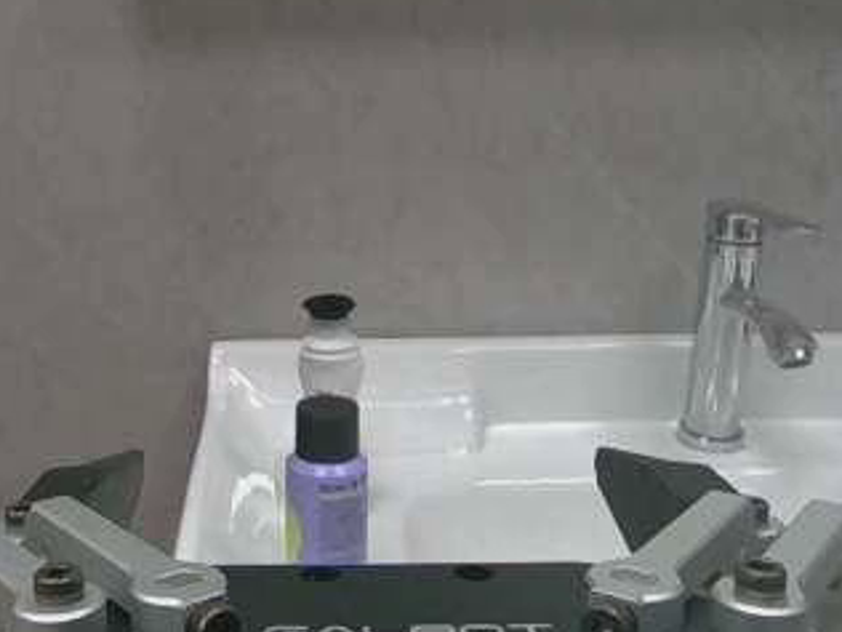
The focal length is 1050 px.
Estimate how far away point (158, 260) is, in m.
0.854
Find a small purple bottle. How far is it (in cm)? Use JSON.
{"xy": [329, 470], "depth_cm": 54.6}
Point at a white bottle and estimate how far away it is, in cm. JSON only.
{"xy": [329, 364], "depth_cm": 67.1}
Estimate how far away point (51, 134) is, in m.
0.834
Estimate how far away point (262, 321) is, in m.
0.866
